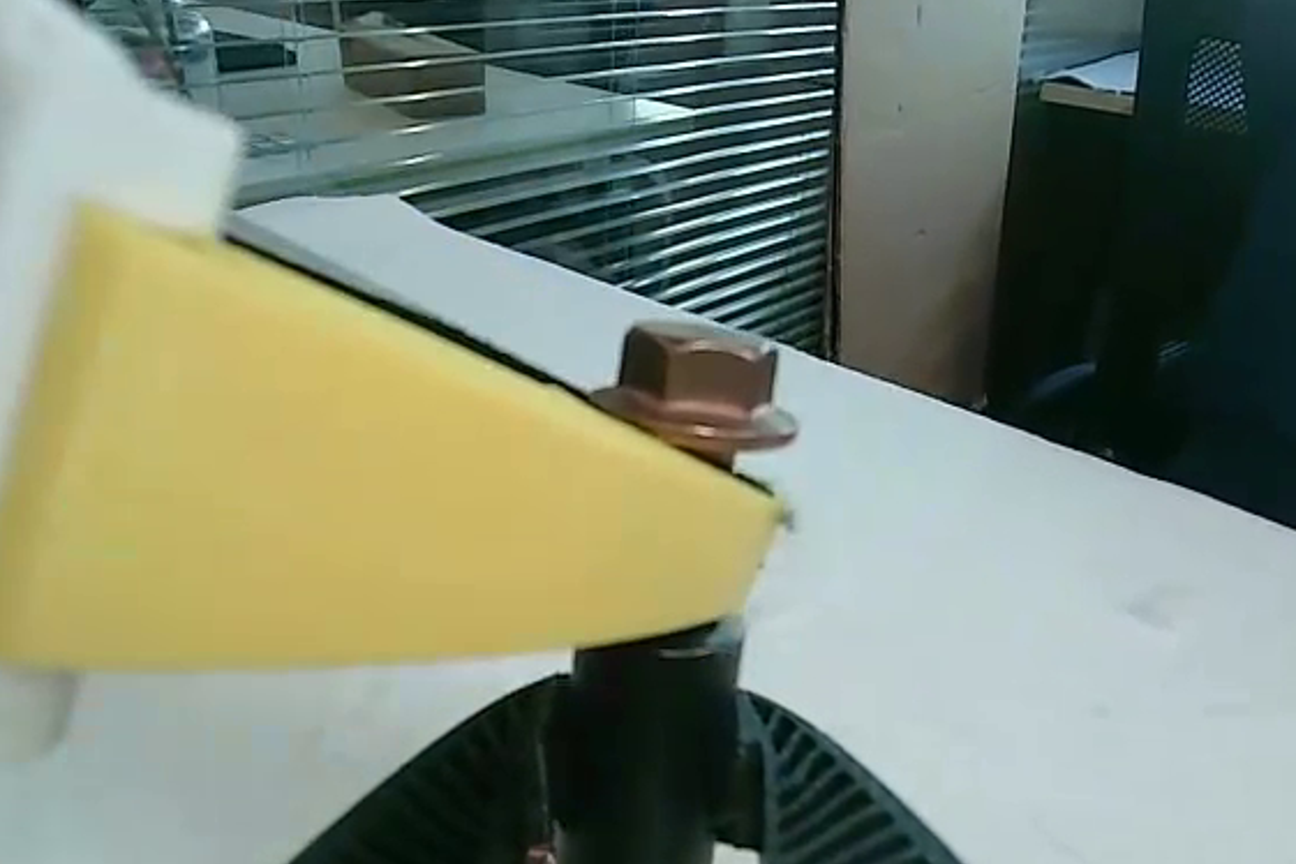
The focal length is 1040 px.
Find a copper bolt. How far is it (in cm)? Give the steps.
Location: (696, 384)
Opposite edges: (682, 447), (725, 331)
Size in pixels = √((725 - 682)² + (447 - 331)²) = 124 px
Real size ≈ 1.3 cm
Depth = focal length × real size / size in pixels = 1040 × 1.3 / 124 = 10.9 cm
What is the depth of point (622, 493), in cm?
9.5
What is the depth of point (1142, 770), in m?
0.293
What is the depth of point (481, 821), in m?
0.104
